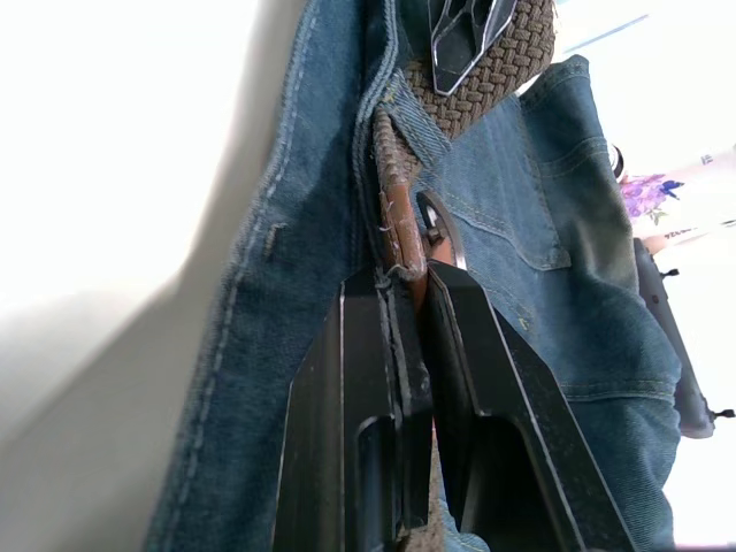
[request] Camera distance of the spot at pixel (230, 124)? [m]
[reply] 0.121 m
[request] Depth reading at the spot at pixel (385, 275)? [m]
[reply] 0.088 m
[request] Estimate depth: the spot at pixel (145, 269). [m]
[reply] 0.094 m
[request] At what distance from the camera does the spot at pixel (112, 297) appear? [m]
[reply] 0.088 m
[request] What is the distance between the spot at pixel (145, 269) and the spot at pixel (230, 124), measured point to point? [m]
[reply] 0.048 m
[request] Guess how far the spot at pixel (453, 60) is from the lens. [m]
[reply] 0.146 m
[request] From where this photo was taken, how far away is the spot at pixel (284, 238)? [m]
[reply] 0.107 m
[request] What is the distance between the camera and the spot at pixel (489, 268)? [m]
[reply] 0.237 m
